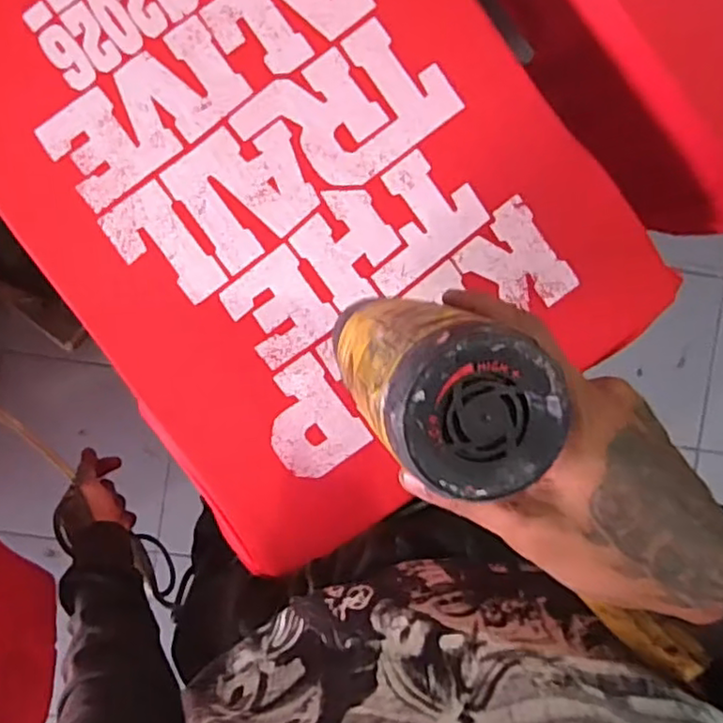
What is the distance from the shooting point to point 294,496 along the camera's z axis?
0.512m

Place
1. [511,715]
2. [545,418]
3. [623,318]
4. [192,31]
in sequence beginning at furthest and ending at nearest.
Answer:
[623,318], [192,31], [511,715], [545,418]

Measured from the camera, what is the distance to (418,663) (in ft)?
1.098

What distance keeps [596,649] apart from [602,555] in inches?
3.22

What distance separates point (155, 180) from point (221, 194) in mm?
52

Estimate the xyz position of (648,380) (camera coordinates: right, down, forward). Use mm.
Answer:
(609, 39, 1506)

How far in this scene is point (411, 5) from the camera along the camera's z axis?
1.623 feet

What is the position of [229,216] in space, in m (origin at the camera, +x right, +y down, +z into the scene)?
(-0.108, -0.115, 0.485)

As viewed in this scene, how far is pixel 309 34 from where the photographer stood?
0.485 m

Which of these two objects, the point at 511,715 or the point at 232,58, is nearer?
the point at 511,715

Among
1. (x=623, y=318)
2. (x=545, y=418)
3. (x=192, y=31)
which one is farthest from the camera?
(x=623, y=318)

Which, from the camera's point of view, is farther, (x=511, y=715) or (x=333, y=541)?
(x=333, y=541)

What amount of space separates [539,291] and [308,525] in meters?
0.265

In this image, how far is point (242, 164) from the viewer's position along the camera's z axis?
1.587 feet

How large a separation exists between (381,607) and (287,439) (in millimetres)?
174

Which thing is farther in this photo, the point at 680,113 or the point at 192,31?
the point at 680,113

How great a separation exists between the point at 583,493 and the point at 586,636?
10.1cm

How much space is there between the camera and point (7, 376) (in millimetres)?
1181

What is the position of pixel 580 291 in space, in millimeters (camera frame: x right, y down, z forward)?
(169, -57, 541)

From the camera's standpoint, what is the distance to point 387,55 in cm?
49.8

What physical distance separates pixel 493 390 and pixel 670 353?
1.388 metres

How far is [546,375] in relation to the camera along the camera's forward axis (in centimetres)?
25.7

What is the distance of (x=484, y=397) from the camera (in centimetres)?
25.6
